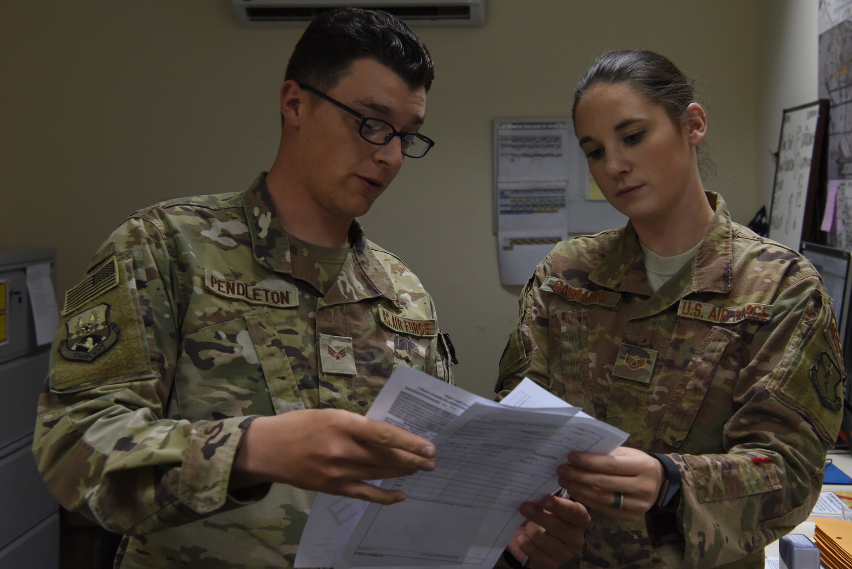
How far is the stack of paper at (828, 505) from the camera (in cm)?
159.4
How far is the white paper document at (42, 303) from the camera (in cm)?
260.9
